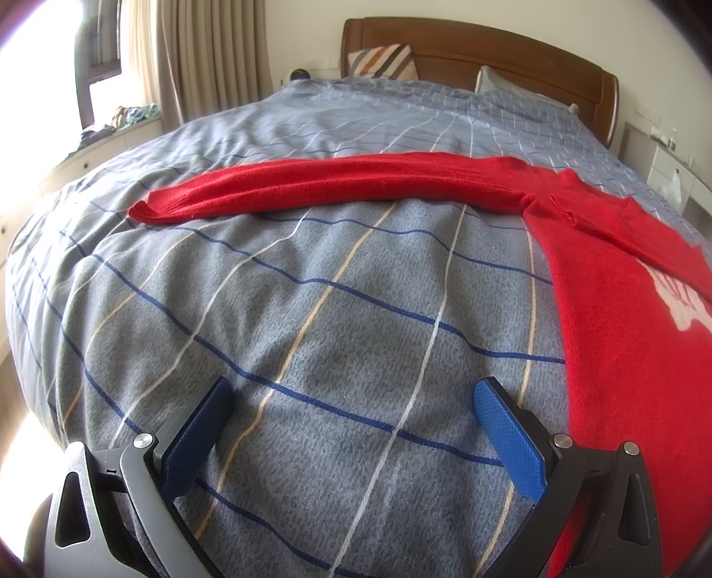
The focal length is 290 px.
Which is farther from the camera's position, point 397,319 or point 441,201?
point 441,201

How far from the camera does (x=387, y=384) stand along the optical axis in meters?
0.093

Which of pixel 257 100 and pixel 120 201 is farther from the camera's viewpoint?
pixel 257 100

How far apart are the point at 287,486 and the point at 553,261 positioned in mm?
163

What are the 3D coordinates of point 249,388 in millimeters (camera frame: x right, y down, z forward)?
(-38, 35, 91)

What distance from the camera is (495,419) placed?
0.252 feet

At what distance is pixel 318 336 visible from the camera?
0.105 metres

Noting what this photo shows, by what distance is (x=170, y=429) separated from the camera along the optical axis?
63 mm

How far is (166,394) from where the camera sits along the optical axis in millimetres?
84

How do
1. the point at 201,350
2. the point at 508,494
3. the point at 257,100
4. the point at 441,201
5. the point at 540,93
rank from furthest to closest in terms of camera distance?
1. the point at 257,100
2. the point at 540,93
3. the point at 441,201
4. the point at 201,350
5. the point at 508,494

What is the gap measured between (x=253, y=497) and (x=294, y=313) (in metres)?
0.071

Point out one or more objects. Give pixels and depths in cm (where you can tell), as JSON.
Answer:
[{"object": "red sweater", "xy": [634, 315]}, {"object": "striped cushion", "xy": [384, 61], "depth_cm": 129.7}, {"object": "bedspread", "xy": [310, 292], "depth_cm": 12.1}]

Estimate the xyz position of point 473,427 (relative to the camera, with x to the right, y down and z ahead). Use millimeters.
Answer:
(40, 47, 83)

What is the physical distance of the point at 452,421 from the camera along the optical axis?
0.275ft

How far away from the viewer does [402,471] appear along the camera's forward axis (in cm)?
7.4

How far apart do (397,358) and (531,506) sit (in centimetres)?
7.6

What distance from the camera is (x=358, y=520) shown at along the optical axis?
6.4 cm

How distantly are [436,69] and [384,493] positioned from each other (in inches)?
74.76
